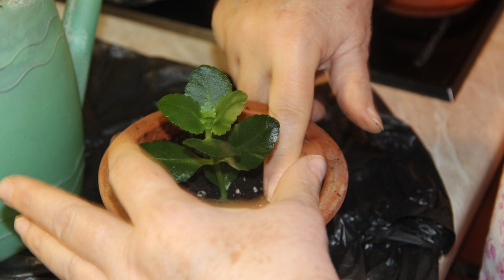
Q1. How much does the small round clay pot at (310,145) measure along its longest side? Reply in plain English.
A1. around 4.9 inches

